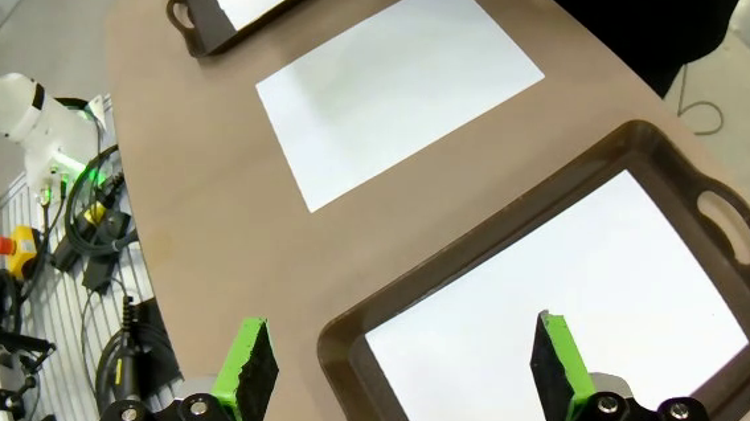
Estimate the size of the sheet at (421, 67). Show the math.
True span ≈ 29.7 cm
Edges: (282, 149), (497, 24)
Span in pixels = √((497 - 282)² + (149 - 24)²) = 249 px
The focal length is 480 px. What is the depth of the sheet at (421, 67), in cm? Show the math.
Depth = focal length · true span / span in pixels = 480 · 29.7 / 249 = 57.3 cm
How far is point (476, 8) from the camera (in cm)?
56.6
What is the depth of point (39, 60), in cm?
252.6
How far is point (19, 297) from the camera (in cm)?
69.3
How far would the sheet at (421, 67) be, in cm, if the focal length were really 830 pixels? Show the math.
Depth = focal length · true span / span in pixels = 830 · 29.7 / 249 = 99.0 cm
